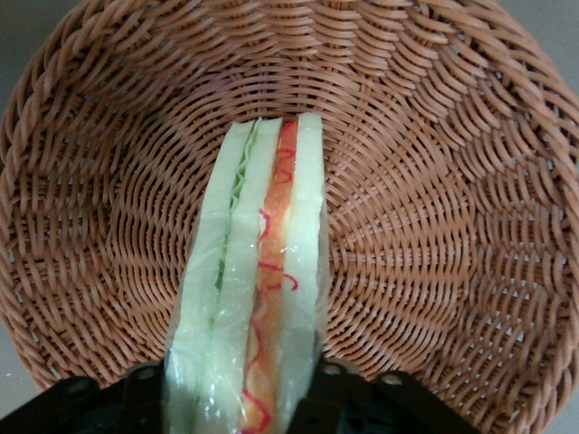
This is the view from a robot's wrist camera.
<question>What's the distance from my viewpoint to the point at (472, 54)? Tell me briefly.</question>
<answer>Estimated at 145 millimeters.</answer>
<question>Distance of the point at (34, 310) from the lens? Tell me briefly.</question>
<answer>Looks like 187 millimeters.</answer>
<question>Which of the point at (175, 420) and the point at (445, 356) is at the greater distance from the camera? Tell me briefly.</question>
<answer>That's the point at (445, 356).</answer>
